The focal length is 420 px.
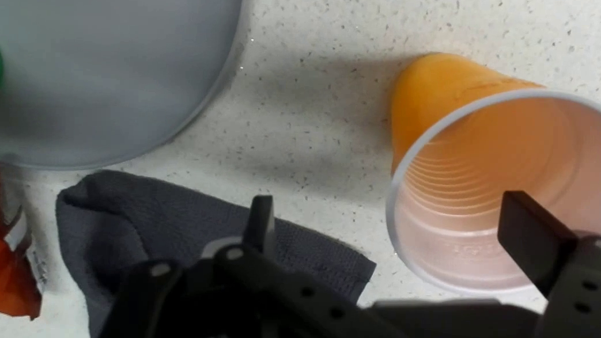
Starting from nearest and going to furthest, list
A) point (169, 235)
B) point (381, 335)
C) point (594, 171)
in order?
point (381, 335) < point (594, 171) < point (169, 235)

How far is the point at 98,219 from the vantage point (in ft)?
0.867

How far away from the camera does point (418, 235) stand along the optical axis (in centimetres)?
19.4

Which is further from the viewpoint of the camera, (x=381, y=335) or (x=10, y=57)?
(x=10, y=57)

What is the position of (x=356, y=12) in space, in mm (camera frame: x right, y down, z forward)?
(32, -89, 237)

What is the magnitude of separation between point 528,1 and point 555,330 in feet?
0.697

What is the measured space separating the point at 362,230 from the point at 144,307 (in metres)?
0.235

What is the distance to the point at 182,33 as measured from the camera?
0.786ft

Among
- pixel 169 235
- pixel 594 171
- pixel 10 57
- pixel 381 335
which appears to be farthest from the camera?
pixel 169 235

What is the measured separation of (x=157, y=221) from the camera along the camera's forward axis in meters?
0.308

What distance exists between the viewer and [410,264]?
0.172m

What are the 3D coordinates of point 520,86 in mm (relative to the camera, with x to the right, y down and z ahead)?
(74, -28, 141)

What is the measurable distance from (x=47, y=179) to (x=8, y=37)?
0.101 m

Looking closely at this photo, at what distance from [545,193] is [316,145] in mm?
137

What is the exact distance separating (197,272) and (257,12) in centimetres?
17.2

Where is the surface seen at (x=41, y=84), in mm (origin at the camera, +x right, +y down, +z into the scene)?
(-160, -52, 262)

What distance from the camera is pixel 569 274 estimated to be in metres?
0.091

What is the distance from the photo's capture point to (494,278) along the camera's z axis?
18.5 cm

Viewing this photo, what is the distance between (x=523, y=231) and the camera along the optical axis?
142 millimetres

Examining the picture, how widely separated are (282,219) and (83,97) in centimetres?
15.4

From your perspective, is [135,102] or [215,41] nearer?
[215,41]

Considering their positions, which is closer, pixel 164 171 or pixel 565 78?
pixel 565 78

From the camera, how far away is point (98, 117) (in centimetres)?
27.0
